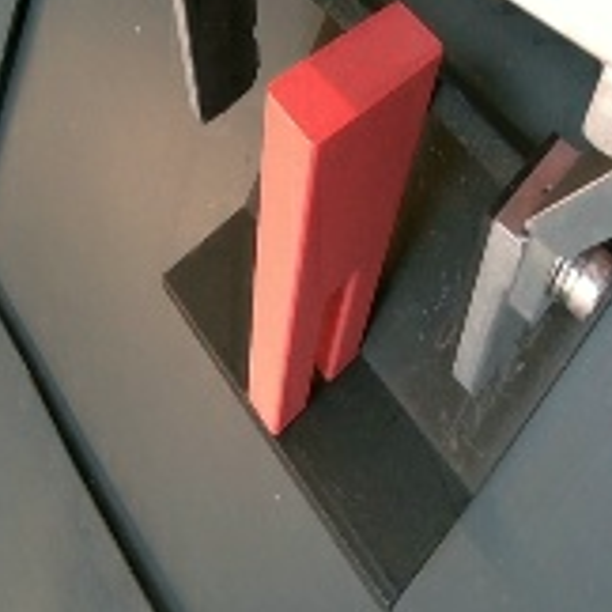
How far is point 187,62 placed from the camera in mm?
155

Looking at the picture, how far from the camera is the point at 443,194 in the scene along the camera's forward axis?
0.191 meters

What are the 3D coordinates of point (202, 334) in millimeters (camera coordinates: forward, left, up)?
(214, 37, -8)

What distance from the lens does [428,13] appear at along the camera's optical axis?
0.197 meters

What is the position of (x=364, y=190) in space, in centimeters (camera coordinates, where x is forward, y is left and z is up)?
(13.9, -1.4, 2.0)

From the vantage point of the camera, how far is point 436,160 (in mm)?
191

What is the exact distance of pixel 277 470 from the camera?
9.65 inches

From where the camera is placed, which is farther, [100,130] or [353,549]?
[100,130]

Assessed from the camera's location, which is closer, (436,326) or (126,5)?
(436,326)

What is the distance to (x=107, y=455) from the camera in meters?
0.306

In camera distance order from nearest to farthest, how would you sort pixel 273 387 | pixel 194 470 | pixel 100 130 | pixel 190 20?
pixel 190 20
pixel 273 387
pixel 194 470
pixel 100 130

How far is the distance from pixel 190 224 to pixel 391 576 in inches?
5.68

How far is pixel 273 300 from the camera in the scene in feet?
0.500

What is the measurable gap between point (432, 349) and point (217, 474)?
116 mm

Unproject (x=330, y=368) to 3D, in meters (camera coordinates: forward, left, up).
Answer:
(0.200, -0.008, -0.016)

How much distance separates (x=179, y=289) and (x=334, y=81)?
0.117 metres

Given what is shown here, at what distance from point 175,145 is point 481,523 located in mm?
174

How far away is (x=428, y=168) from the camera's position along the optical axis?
0.193 m

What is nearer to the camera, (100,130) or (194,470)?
(194,470)

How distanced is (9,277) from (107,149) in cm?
10.4

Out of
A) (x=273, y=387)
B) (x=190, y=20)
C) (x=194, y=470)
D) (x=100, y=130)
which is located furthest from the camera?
(x=100, y=130)

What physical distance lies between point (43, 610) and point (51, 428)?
7.0 centimetres

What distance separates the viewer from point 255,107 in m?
0.239
